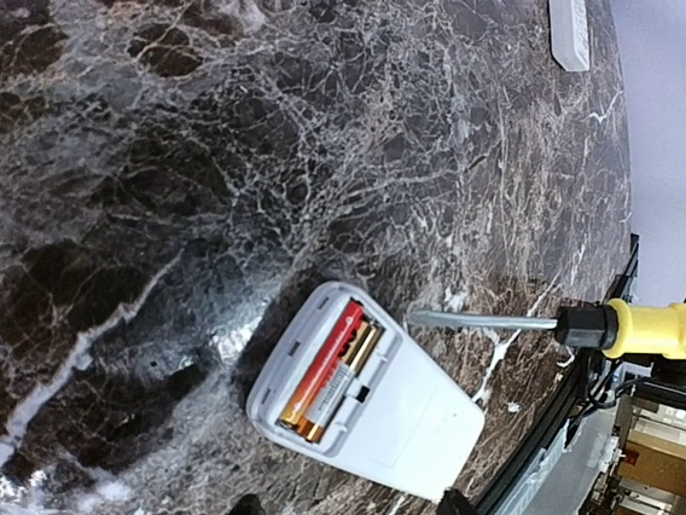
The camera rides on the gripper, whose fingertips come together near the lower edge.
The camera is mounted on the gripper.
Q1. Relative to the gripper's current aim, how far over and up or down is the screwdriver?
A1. Correction is 4.1 in right and 1.3 in up.

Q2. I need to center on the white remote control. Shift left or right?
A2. Right, no doubt.

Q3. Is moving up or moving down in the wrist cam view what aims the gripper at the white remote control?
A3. Needs to go up.

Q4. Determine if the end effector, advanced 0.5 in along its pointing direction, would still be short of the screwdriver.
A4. yes

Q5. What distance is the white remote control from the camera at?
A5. I'd estimate 9.0 in.

